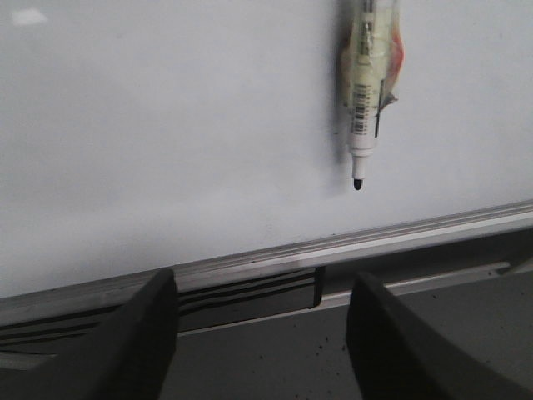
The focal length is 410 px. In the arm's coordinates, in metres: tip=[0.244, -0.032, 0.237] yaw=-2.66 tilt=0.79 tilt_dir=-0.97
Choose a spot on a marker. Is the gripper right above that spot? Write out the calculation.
Marker: at (368, 92)
Spot straight below the gripper: (300, 365)
Gap right in the image ~ 0.041 m
Gap up in the image ~ 0.096 m
Image right, in the arm's axes = (cos(yaw), sin(yaw)) = (cos(-2.66), sin(-2.66)) = (-0.886, -0.463)
Image up, in the arm's axes = (-sin(yaw), cos(yaw)) = (0.463, -0.886)
Move = gap right * image right + gap up * image up = 0.041 * (-0.886, -0.463) + 0.096 * (0.463, -0.886) = (0.008, -0.104) m
Goal = tip + move = (0.244, -0.032) + (0.008, -0.104) = (0.252, -0.136) m
Length of the move = sqrt(0.008**2 + (-0.104)**2) = 0.104 m
Lined up (within 0.02 m)? 0.104 >= 0.02, so no
